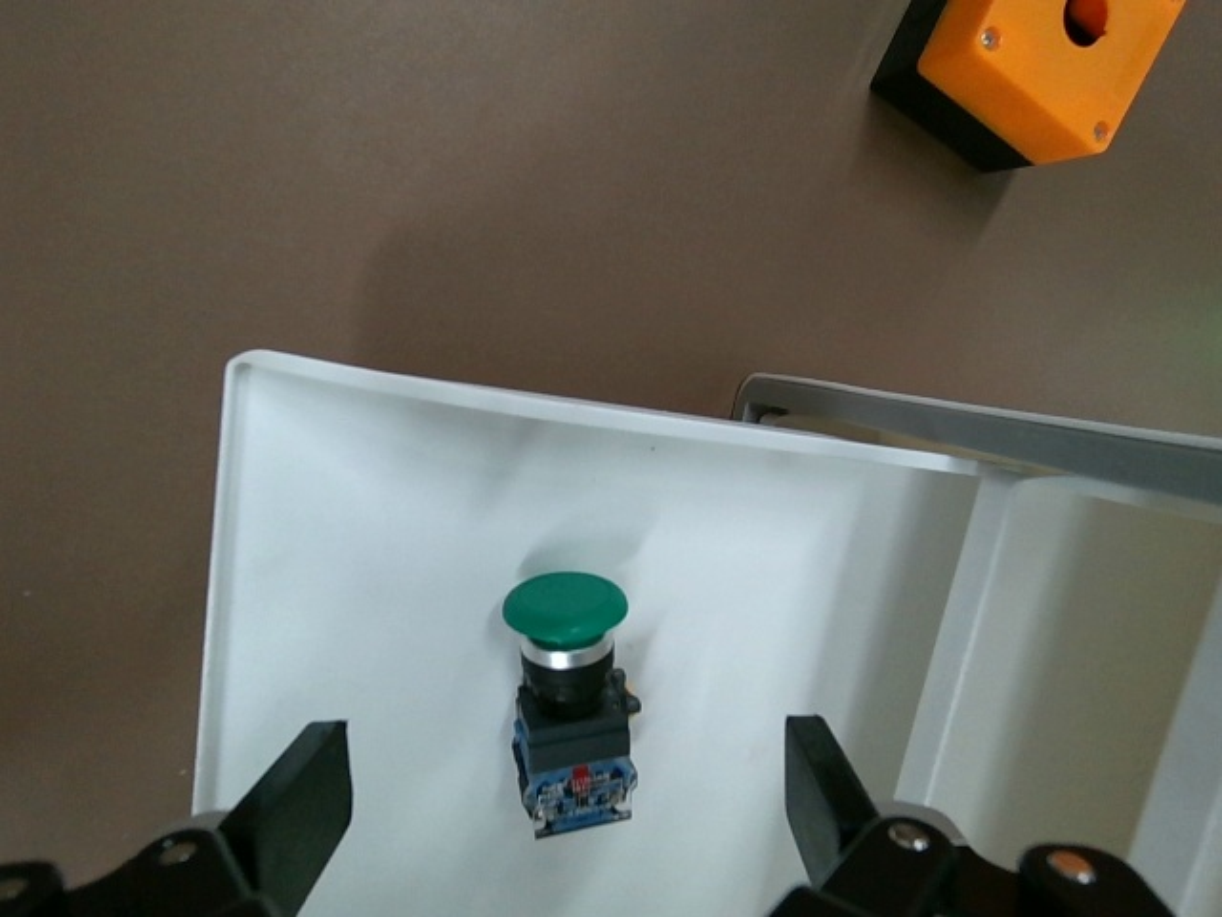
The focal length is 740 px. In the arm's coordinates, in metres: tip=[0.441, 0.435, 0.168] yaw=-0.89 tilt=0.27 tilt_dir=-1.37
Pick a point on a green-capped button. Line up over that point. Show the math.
Green-capped button: pixel (558, 610)
Going straight down, the gripper lands at: (528, 613)
Offset right in the picture ≈ 0.009 m
Offset up in the picture ≈ -0.001 m
Picture right, in the arm's axes = (cos(yaw), sin(yaw)) = (cos(-0.89), sin(-0.89)) = (0.629, -0.777)
Picture up, in the arm's axes = (-sin(yaw), cos(yaw)) = (0.777, 0.629)
Move = offset right · picture right + offset up · picture up = 0.009 · (0.629, -0.777) + (-0.001) · (0.777, 0.629) = (0.005, -0.008) m
New position = tip + move = (0.441, 0.435) + (0.005, -0.008) = (0.446, 0.427) m
Length of the move = √(0.005² + (-0.008)²) = 0.009 m
Lined up already (within 0.02 m)? 0.009 < 0.02, so yes
